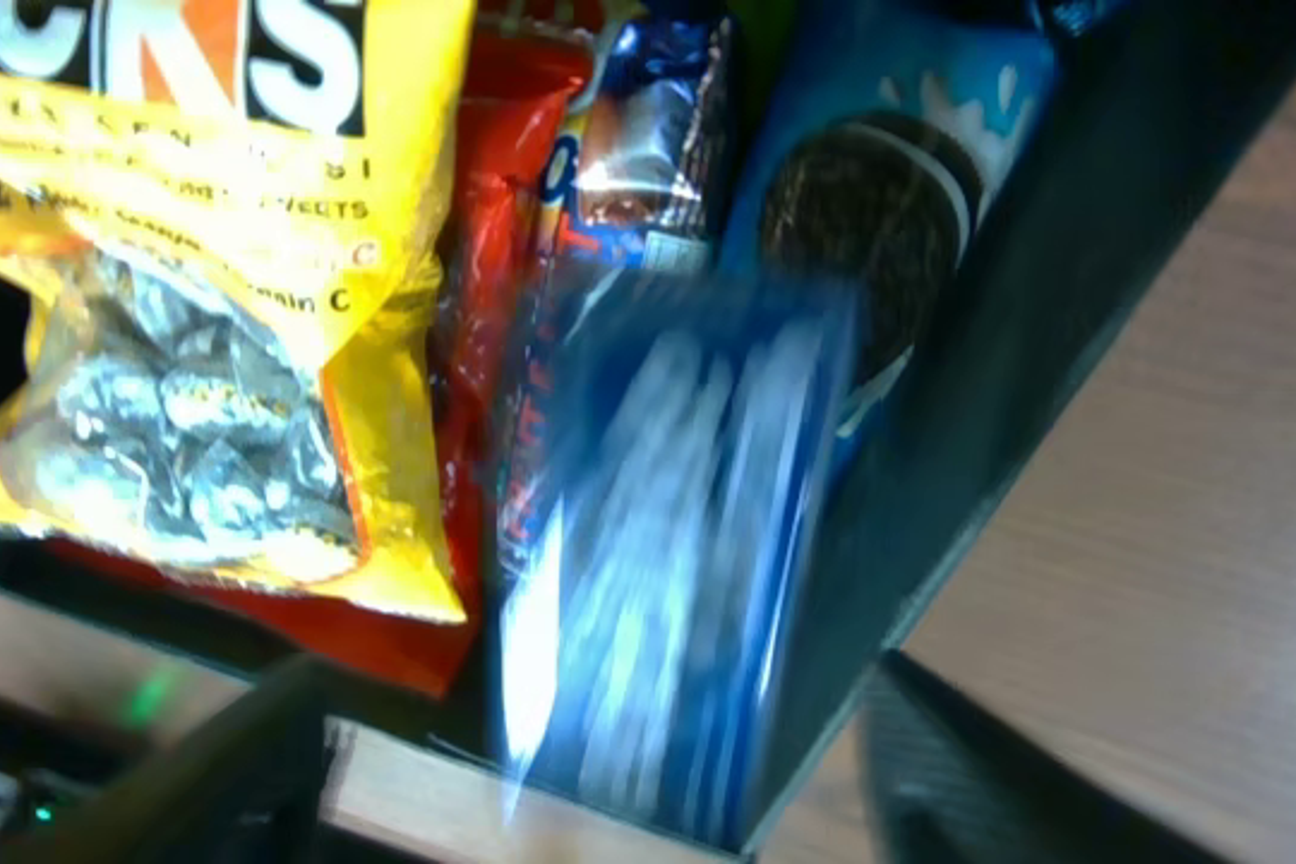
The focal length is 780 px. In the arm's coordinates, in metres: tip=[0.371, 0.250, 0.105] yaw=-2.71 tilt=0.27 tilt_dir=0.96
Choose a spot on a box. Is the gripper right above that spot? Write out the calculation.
Box: pixel (1182, 75)
Going straight down, the gripper lands at: (698, 322)
Offset right in the image ≈ 0.061 m
Offset up in the image ≈ 0.066 m
Image right, in the arm's axes = (cos(yaw), sin(yaw)) = (cos(-2.71), sin(-2.71)) = (-0.908, -0.418)
Image up, in the arm's axes = (-sin(yaw), cos(yaw)) = (0.418, -0.908)
Move = offset right · image right + offset up · image up = 0.061 · (-0.908, -0.418) + 0.066 · (0.418, -0.908) = (-0.028, -0.085) m
Goal = tip + move = (0.371, 0.250) + (-0.028, -0.085) = (0.343, 0.165) m
Distance to move = √((-0.028)² + (-0.085)²) = 0.089 m
Lined up (within 0.02 m)? 0.089 ≥ 0.02, so no
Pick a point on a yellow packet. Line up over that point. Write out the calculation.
Yellow packet: pixel (42, 123)
Going straight down, the gripper lands at: (698, 322)
Offset right in the image ≈ -0.080 m
Offset up in the image ≈ 0.060 m
Image right, in the arm's axes = (cos(yaw), sin(yaw)) = (cos(-2.71), sin(-2.71)) = (-0.908, -0.418)
Image up, in the arm's axes = (-sin(yaw), cos(yaw)) = (0.418, -0.908)
Move = offset right · image right + offset up · image up = -0.080 · (-0.908, -0.418) + 0.060 · (0.418, -0.908) = (0.098, -0.021) m
Goal = tip + move = (0.371, 0.250) + (0.098, -0.021) = (0.469, 0.229) m
Distance to move = √(0.098² + (-0.021)²) = 0.100 m
Lined up before the move (within 0.02 m)? 0.100 ≥ 0.02, so no
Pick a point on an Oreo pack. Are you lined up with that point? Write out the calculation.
Oreo pack: pixel (915, 87)
Going straight down, the gripper lands at: (698, 322)
Offset right in the image ≈ 0.033 m
Offset up in the image ≈ 0.062 m
Image right, in the arm's axes = (cos(yaw), sin(yaw)) = (cos(-2.71), sin(-2.71)) = (-0.908, -0.418)
Image up, in the arm's axes = (-sin(yaw), cos(yaw)) = (0.418, -0.908)
Move = offset right · image right + offset up · image up = 0.033 · (-0.908, -0.418) + 0.062 · (0.418, -0.908) = (-0.004, -0.070) m
Goal = tip + move = (0.371, 0.250) + (-0.004, -0.070) = (0.367, 0.180) m
Distance to move = √((-0.004)² + (-0.070)²) = 0.070 m
Lined up (within 0.02 m)? 0.070 ≥ 0.02, so no
